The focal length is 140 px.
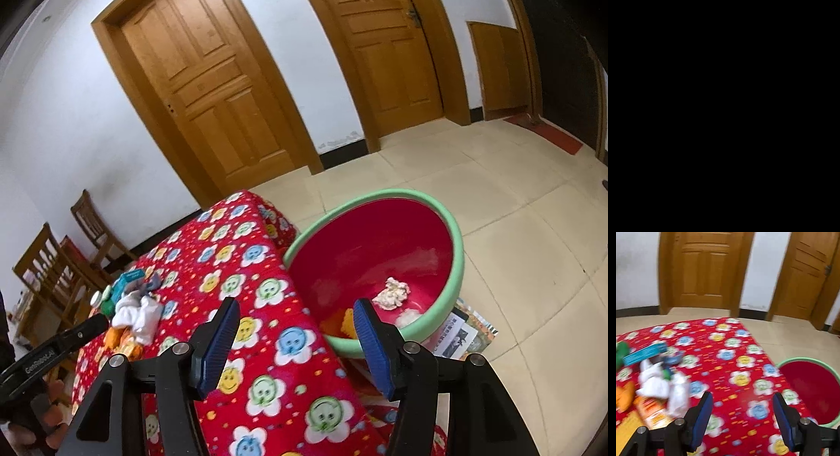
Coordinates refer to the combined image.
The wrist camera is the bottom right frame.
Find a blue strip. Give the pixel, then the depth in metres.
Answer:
(645, 354), 0.219 metres

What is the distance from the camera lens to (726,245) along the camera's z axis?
128.9cm

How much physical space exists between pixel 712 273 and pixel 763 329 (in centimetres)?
90.4

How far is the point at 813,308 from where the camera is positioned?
1.853 m

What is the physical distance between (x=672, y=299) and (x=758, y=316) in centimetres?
115.2

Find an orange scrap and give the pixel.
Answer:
(621, 396)

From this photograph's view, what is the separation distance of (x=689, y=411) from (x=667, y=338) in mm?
293

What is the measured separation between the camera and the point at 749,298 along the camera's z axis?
152.9 cm

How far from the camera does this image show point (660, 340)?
13.01 inches

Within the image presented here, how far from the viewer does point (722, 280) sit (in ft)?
5.108

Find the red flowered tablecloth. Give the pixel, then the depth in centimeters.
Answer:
[736,350], 33.0 centimeters

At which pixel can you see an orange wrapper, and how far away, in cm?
(654, 410), 17.0 cm

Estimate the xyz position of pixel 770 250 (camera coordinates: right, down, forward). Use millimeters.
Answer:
(407, -995, 1154)

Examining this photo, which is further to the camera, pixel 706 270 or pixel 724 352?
pixel 706 270

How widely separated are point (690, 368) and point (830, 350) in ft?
5.897

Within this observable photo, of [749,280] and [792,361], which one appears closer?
[792,361]

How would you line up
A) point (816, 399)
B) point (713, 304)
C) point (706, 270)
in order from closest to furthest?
point (816, 399), point (706, 270), point (713, 304)

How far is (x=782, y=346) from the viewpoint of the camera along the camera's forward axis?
52.30 inches

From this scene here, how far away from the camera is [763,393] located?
238mm

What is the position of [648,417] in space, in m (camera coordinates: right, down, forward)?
(-0.123, 0.103, 0.159)

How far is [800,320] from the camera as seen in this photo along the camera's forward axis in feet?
6.352
